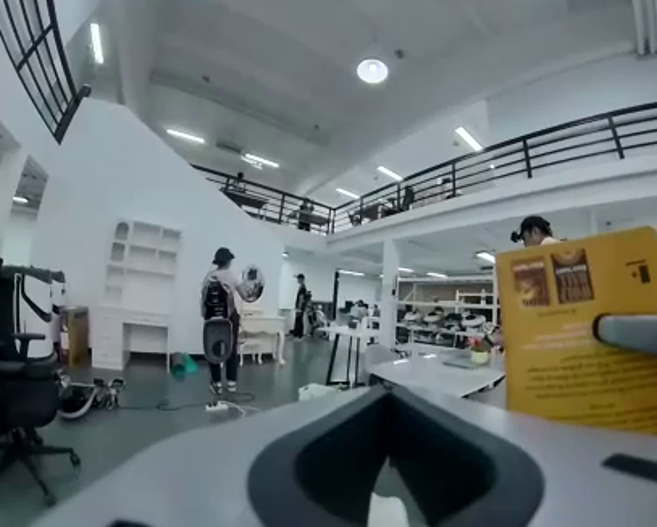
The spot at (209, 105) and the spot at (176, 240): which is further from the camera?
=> Of the spot at (209, 105) and the spot at (176, 240), the one farther from the camera is the spot at (209, 105).
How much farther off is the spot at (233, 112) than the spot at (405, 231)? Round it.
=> How much farther the spot at (233, 112) is than the spot at (405, 231) from the camera: 6 ft.
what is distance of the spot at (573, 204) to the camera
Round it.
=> From the viewpoint of this photo, the spot at (573, 204) is 7 ft away.
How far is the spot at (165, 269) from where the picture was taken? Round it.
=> The spot at (165, 269) has a depth from the camera of 11 ft.
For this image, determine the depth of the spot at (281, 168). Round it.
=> The depth of the spot at (281, 168) is 29 ft.
